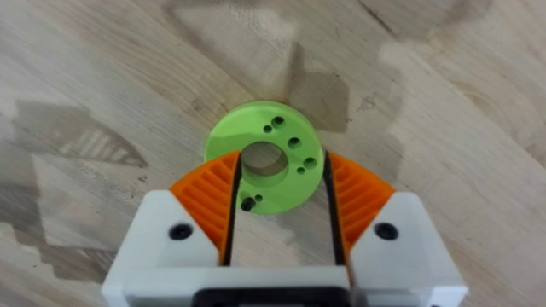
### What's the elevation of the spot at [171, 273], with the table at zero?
about 16.7 centimeters

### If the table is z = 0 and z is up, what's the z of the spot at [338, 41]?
about 0.0 centimeters

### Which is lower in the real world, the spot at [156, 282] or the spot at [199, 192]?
the spot at [199, 192]

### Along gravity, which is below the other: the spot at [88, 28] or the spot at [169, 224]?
the spot at [88, 28]

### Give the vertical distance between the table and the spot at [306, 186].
about 1.8 centimeters

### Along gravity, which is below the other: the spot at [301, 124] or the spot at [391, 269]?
the spot at [301, 124]

